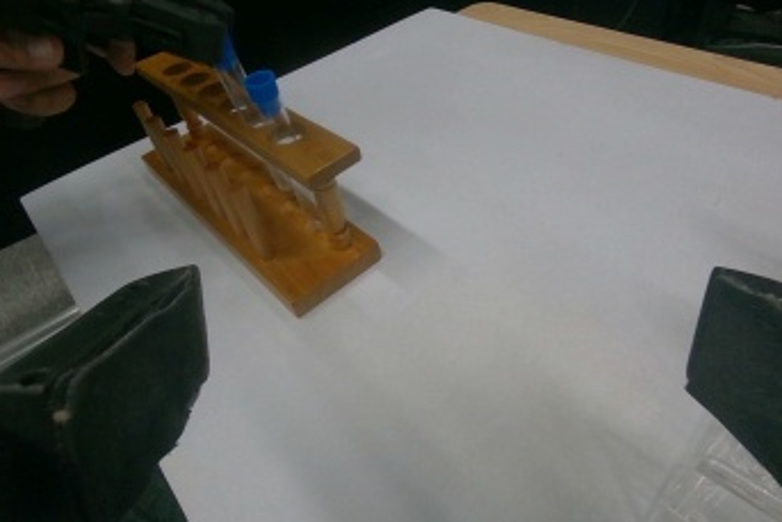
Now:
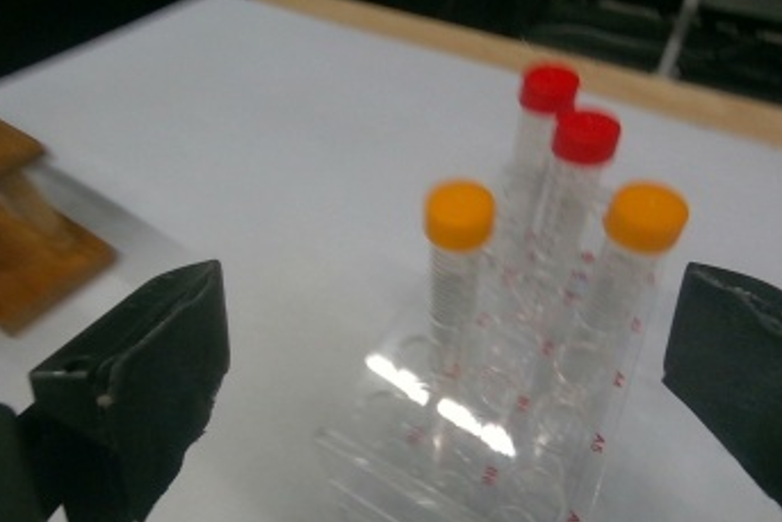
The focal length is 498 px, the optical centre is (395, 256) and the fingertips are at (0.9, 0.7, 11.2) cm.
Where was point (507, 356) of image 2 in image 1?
out of view
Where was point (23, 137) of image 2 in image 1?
[337, 139]
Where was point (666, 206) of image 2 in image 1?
out of view
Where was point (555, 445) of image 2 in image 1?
out of view
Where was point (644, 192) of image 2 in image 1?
out of view
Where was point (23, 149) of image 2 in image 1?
[338, 148]
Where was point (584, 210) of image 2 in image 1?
out of view
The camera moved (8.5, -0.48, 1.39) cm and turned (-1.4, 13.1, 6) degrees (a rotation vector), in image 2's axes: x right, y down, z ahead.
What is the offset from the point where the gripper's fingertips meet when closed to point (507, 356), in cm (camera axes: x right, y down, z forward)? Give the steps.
Same point in image 1: out of view, so can't triangulate
Depth by eye: about 17.0 cm
Right of the camera = (x - centre x) * depth / focal length = (507 - 395) * 17.0 / 498 = 3.8 cm
Down from the camera = (y - centre y) * depth / focal length = (356 - 256) * 17.0 / 498 = 3.4 cm
Offset = (right, down, depth) - fingertips = (3.8, 3.4, 17.0) - (0.9, 0.7, 11.2) = (2.9, 2.7, 5.8) cm
Is that point where the fingertips would close? no
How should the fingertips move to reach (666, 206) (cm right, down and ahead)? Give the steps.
Same point in image 1: out of view, so can't triangulate
Depth by eye: about 14.0 cm
Right of the camera = (x - centre x) * depth / focal length = (666 - 395) * 14.0 / 498 = 7.6 cm
Down from the camera = (y - centre y) * depth / focal length = (206 - 256) * 14.0 / 498 = -1.4 cm
Offset = (right, down, depth) - fingertips = (7.6, -1.4, 14.0) - (0.9, 0.7, 11.2) = (6.7, -2.1, 2.8) cm
Is that point where the fingertips would close? no
